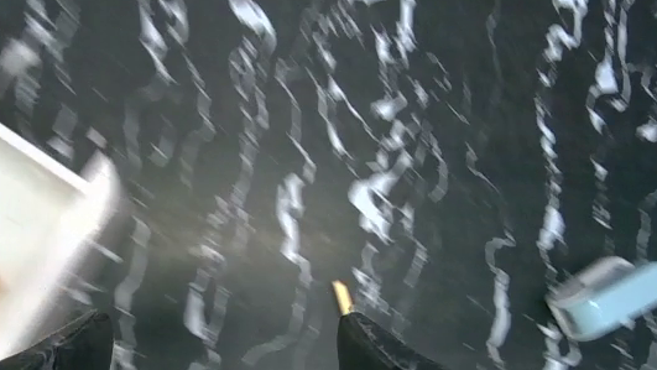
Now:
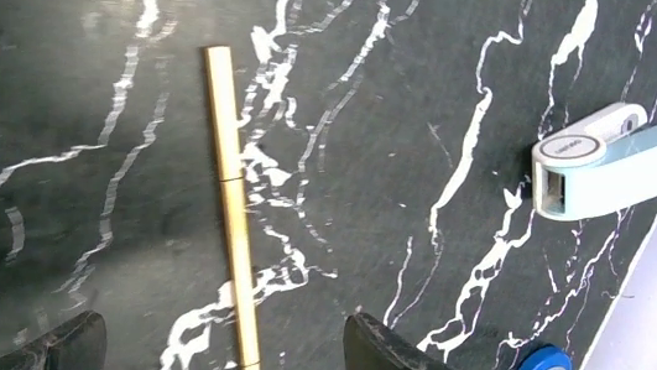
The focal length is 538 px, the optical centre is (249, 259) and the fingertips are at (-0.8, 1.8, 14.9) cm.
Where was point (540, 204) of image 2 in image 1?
[567, 331]
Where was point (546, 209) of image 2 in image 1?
[572, 333]
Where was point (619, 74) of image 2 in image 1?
[596, 242]
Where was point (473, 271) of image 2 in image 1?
out of view
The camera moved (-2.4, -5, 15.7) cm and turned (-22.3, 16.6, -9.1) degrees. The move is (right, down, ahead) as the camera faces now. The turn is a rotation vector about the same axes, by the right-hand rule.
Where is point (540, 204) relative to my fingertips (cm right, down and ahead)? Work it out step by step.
In image 1: (567, 331)
Lens distortion: small
Corrected for the turn = (567, 331) rotated by (22.3, -16.6, 9.1) degrees = (387, 155)
Parallax in x = 387 − 540 = -153 px
Pixels from centre = 387 − 249 = 138 px
Depth = (focal length × move right − pixels from centre × move ahead) / parallax = (538 × (-2.4) − 138 × 15.7) / (-153) = (-1291.2 − 2166.6) / (-153) = -3457.8 / (-153) = 22.6 cm
Right of the camera = (x − centre x) × depth / focal length = (540 − 249) × 22.6 / 538 = 12.2 cm
Down from the camera = (y − centre y) × depth / focal length = (204 − 259) × 22.6 / 538 = -2.3 cm
Offset = (right, down, depth) − fingertips = (12.2, -2.3, 22.6) − (-0.8, 1.8, 14.9) = (13.0, -4.1, 7.7) cm
Would the fingertips close on that exact spot? no
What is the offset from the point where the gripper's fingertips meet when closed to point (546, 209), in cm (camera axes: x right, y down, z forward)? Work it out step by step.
In image 1: (572, 333)
Lens distortion: small
Corrected for the turn = (572, 333) rotated by (22.3, -16.6, 9.1) degrees = (390, 157)
Parallax in x = 390 − 546 = -156 px
Pixels from centre = 390 − 249 = 141 px
Depth = (focal length × move right − pixels from centre × move ahead) / parallax = (538 × (-2.4) − 141 × 15.7) / (-156) = (-1291.2 − 2213.7) / (-156) = -3504.9 / (-156) = 22.5 cm
Right of the camera = (x − centre x) × depth / focal length = (546 − 249) × 22.5 / 538 = 12.4 cm
Down from the camera = (y − centre y) × depth / focal length = (209 − 259) × 22.5 / 538 = -2.1 cm
Offset = (right, down, depth) − fingertips = (12.4, -2.1, 22.5) − (-0.8, 1.8, 14.9) = (13.2, -3.9, 7.6) cm
Would the fingertips close on that exact spot? no
